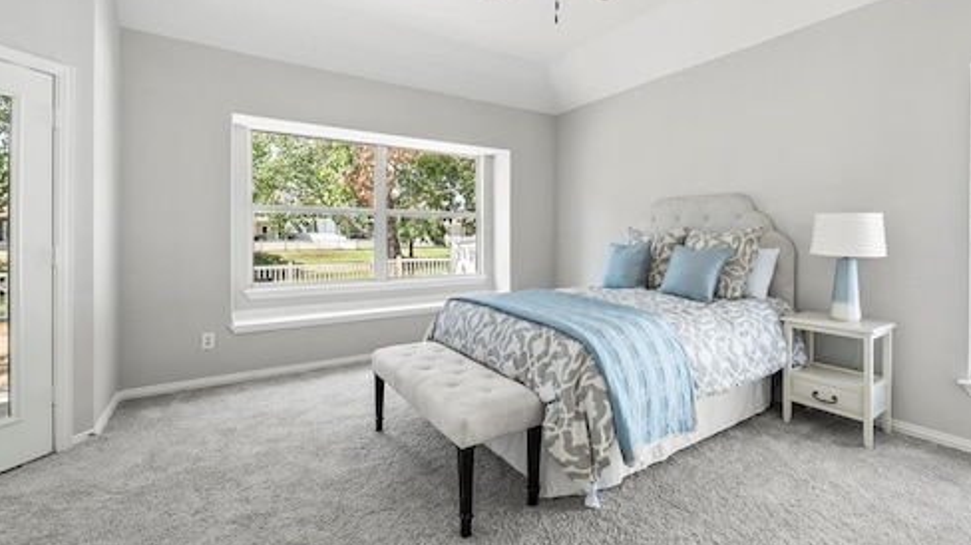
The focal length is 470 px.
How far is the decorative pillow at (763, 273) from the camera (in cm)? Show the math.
Edges: (769, 247), (754, 298)
Physical size ≈ 35.3 cm
Apparent size = √((769 - 754)² + (298 - 247)²) = 53 px
Depth = focal length × physical size / apparent size = 470 × 35.3 / 53 = 313.0 cm
